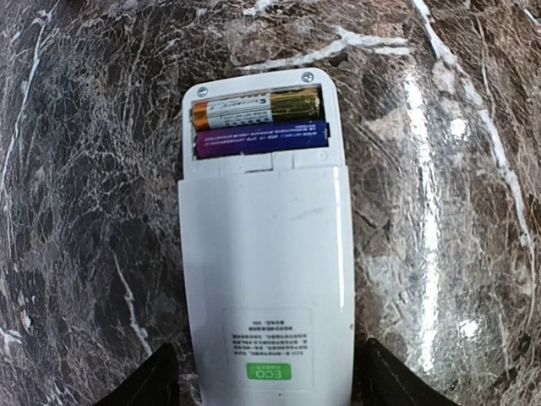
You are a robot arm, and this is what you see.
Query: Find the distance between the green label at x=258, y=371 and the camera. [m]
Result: around 0.084 m
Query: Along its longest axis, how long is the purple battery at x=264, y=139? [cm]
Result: around 4.2 cm
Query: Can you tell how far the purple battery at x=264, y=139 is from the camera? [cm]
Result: around 8.9 cm
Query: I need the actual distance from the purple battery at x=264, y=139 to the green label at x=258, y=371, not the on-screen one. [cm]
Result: around 7.5 cm
